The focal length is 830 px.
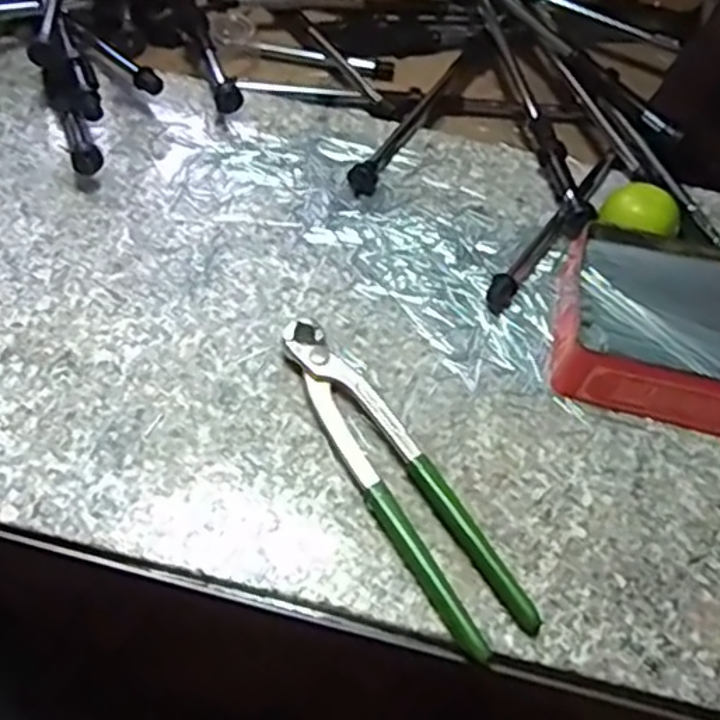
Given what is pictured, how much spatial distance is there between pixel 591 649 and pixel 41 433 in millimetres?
305

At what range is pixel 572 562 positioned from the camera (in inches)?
17.69

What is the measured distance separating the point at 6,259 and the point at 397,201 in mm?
259

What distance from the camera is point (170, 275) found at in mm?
514

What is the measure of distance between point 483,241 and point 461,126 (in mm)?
138

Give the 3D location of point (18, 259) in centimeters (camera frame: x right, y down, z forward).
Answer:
(-21.4, -6.3, 50.5)

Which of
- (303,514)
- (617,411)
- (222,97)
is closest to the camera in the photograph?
(303,514)

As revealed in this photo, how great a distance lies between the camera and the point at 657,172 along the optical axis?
609 millimetres

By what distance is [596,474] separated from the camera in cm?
47.8

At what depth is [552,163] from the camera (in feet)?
1.913

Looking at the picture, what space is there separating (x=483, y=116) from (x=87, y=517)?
434mm

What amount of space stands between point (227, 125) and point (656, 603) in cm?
41.0

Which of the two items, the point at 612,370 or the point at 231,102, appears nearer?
the point at 612,370

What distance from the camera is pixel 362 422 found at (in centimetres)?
47.3

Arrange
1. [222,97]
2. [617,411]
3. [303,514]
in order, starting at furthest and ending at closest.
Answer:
[222,97] > [617,411] > [303,514]

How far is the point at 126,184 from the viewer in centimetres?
55.0

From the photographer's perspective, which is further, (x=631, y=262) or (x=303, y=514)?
(x=631, y=262)

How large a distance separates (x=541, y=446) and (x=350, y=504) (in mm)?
116

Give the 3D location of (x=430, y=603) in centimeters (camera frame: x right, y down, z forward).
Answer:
(3.4, 12.0, 42.4)

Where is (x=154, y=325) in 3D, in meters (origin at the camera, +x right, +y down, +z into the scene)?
(-0.123, -0.021, 0.491)

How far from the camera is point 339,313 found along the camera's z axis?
0.514 metres

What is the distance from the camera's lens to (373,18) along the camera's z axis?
688 mm
